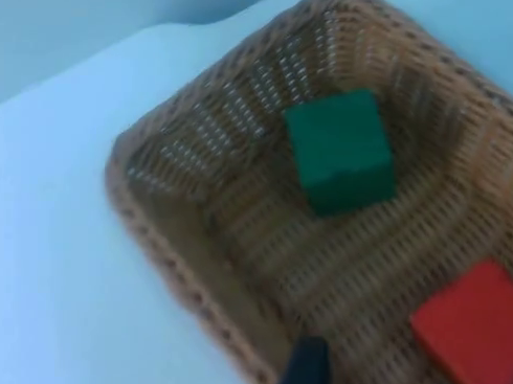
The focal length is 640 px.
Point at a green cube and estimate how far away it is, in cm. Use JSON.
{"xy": [343, 158], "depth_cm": 33.5}
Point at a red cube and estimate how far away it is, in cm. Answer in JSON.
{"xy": [483, 328], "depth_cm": 28.9}
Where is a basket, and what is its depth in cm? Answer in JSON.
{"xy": [203, 189], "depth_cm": 39.7}
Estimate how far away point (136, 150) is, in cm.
35.6
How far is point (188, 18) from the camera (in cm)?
49.3
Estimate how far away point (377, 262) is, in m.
0.363
